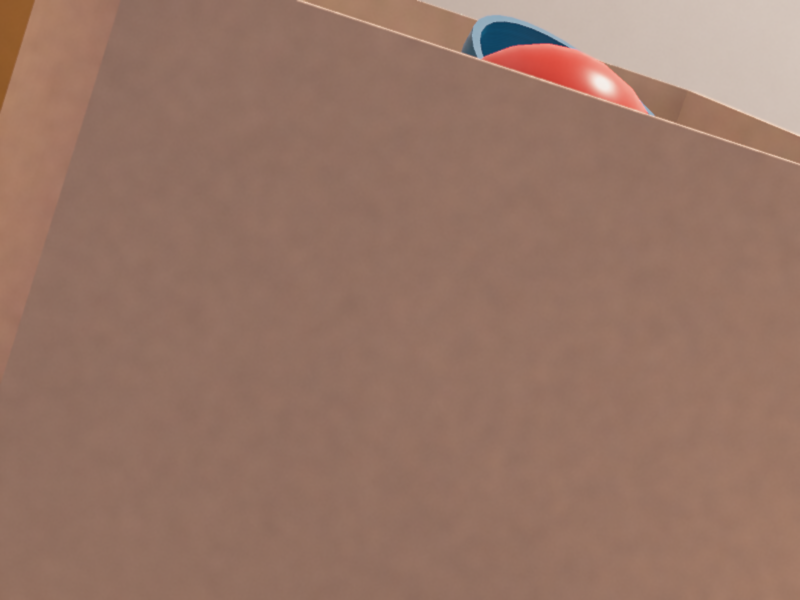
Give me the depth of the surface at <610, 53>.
around 3543 millimeters
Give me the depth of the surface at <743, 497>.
around 575 millimeters
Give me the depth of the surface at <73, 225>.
around 533 millimeters
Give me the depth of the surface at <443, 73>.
around 540 millimeters
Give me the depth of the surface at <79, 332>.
around 538 millimeters
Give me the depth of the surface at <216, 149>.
around 535 millimeters
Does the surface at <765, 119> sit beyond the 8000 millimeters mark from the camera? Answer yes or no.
no
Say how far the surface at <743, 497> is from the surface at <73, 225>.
around 175 millimeters
